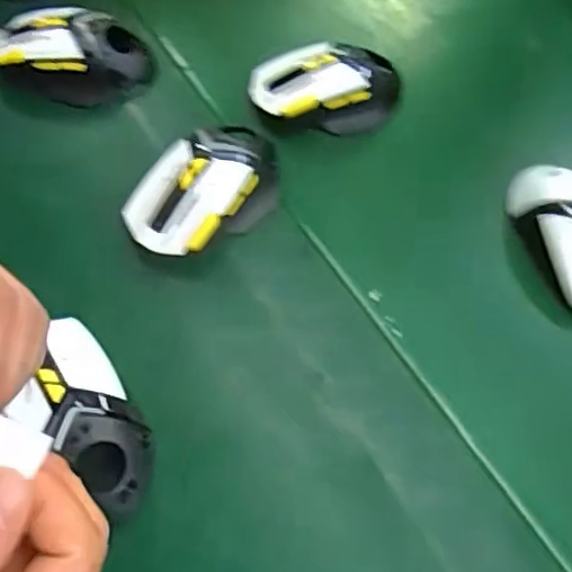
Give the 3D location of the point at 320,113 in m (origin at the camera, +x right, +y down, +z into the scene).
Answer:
(0.025, -0.127, 0.466)

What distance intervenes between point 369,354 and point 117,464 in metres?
0.159

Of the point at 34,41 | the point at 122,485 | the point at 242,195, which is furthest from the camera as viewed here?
the point at 34,41

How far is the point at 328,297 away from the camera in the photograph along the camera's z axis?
41.0cm

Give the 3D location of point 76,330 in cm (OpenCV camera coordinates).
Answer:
(-12.4, 2.5, 38.3)

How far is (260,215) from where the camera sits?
0.434 meters

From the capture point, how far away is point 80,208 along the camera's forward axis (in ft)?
1.589

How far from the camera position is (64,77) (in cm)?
46.5

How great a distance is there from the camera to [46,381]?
349 mm

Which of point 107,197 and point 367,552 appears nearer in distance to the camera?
point 367,552

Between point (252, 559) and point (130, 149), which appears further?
point (130, 149)

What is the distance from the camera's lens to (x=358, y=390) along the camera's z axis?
39.3 cm

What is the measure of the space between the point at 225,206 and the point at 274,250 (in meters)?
0.045

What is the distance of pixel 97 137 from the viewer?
0.476 meters

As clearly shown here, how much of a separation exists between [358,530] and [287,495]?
4.3 cm

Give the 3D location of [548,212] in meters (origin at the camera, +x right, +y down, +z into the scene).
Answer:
(0.176, -0.050, 0.431)

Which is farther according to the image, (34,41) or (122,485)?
(34,41)

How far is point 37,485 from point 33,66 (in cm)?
32.8

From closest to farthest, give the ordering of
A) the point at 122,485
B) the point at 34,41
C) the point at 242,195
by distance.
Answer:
the point at 122,485
the point at 242,195
the point at 34,41

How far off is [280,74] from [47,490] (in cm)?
34.0

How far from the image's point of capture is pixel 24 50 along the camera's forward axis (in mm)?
458

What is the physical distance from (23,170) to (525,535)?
0.413 metres

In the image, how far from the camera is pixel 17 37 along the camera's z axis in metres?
0.463
